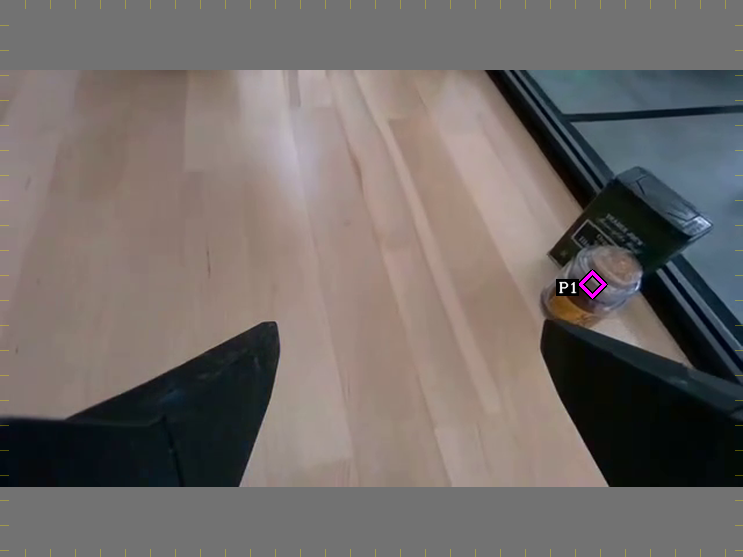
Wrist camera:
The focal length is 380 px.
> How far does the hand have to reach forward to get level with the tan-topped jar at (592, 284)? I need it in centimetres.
11.7 centimetres
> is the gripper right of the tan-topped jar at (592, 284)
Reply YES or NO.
NO
